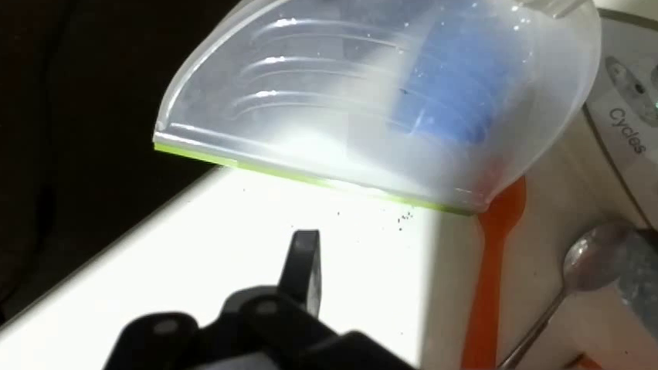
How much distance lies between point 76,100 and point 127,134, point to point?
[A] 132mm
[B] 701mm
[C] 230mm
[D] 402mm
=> A
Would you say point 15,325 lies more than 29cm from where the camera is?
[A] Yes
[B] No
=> A
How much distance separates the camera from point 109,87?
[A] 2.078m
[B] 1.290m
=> B
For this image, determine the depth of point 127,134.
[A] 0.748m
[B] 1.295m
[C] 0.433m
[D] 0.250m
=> B
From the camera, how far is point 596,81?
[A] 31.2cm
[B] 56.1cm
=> A
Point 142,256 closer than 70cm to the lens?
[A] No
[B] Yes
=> B
